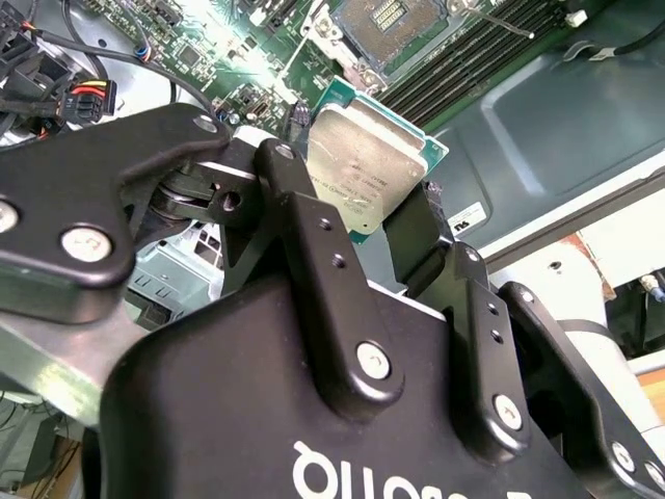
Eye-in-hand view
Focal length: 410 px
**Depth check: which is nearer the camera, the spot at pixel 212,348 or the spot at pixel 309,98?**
spot at pixel 212,348

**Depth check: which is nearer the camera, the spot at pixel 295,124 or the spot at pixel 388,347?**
spot at pixel 388,347

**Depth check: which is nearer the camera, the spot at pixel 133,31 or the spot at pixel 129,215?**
spot at pixel 129,215

